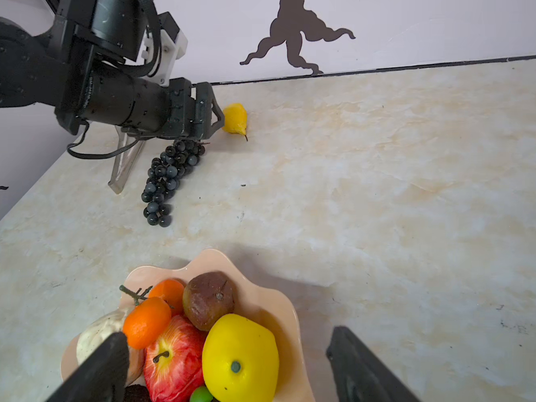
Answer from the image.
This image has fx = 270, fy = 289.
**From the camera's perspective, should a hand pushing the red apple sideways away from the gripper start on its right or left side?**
Right.

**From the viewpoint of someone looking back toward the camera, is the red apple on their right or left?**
Right.

